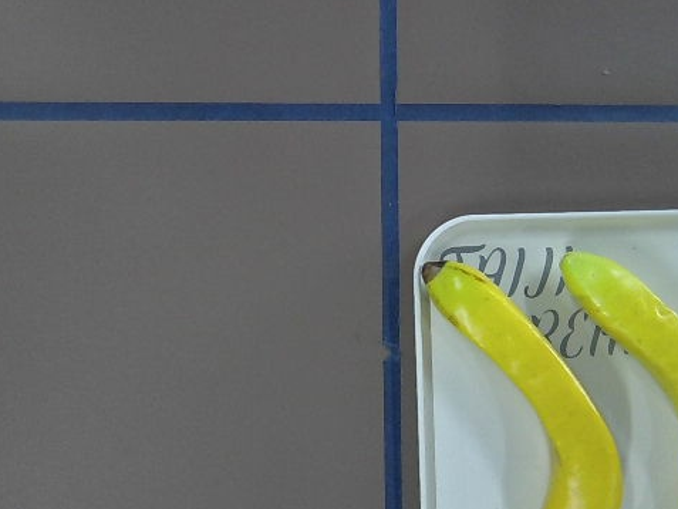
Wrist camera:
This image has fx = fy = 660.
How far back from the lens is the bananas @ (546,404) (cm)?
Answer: About 35.6 centimeters
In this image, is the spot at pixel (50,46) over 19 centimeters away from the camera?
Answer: Yes
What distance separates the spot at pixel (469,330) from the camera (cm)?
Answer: About 35.2 centimeters
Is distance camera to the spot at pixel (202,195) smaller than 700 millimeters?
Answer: Yes
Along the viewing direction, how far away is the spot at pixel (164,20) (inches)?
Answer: About 14.2 inches
